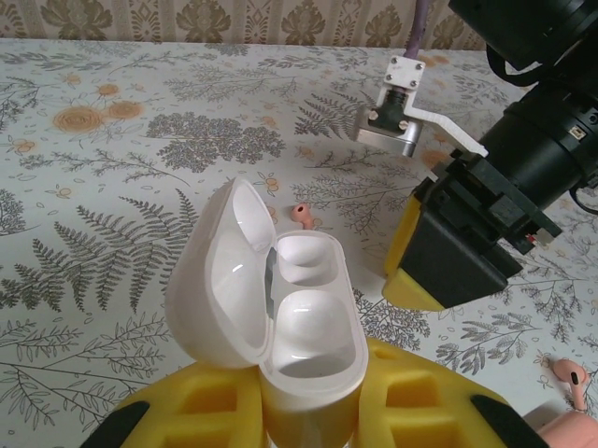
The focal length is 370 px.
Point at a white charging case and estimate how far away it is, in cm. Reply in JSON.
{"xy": [248, 303], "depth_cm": 7.1}
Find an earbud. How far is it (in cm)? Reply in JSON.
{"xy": [570, 372], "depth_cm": 25.0}
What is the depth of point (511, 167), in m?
0.200
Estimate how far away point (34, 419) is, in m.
0.184
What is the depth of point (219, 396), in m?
0.070
